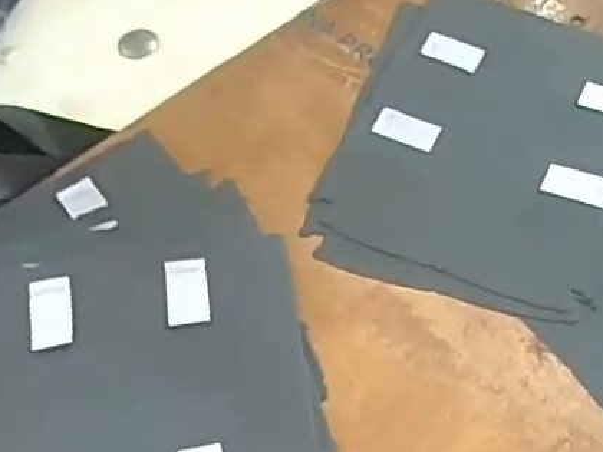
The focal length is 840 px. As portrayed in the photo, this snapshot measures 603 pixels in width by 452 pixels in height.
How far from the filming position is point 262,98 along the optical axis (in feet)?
1.712

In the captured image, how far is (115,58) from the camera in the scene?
56.9cm

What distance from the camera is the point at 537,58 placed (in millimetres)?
522

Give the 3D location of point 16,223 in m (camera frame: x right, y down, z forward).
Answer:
(-0.149, 0.001, 0.493)

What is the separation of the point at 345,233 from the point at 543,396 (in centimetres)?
14.1

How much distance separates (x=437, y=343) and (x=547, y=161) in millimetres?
131

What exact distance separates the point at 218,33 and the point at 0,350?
0.242 meters

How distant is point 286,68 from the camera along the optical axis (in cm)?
53.7

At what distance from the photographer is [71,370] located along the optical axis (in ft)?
1.417

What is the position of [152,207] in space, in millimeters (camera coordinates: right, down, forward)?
(-77, -8, 487)

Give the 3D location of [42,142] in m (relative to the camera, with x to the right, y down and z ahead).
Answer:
(-0.140, -0.044, 0.514)

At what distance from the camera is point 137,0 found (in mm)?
593

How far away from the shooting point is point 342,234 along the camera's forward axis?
467 millimetres

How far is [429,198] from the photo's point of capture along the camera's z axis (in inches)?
18.68

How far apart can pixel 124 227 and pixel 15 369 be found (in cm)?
9.4

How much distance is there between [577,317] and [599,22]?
22.3 centimetres

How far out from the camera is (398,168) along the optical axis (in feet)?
1.599
